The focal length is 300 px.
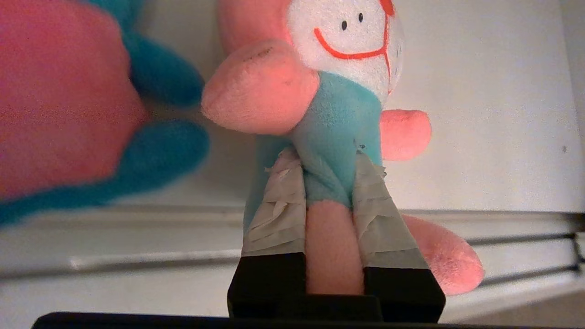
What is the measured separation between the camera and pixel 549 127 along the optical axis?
447mm

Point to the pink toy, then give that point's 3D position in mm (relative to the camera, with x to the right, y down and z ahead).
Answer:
(347, 55), at (27, -54, 143)

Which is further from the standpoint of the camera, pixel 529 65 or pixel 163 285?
pixel 529 65

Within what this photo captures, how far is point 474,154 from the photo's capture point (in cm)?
35.1

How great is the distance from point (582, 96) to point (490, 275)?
0.358 metres

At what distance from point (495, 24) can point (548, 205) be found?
0.267 meters

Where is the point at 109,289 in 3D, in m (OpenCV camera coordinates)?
(-0.109, 0.074, 0.178)

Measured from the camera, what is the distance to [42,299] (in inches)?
6.45

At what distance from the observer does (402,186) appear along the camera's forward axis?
28.7 cm

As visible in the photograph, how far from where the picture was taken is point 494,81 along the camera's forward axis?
396 mm

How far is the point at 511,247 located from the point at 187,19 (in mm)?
436

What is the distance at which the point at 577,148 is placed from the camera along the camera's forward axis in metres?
0.467

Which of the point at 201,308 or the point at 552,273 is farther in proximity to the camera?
the point at 552,273

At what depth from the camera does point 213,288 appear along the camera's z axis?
0.670 ft

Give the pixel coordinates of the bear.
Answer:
(159, 155)

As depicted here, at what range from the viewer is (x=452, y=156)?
1.085 feet

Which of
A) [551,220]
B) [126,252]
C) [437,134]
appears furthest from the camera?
[551,220]

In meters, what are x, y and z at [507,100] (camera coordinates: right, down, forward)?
(0.299, -0.091, 0.406)

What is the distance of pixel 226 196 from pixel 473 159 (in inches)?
11.71
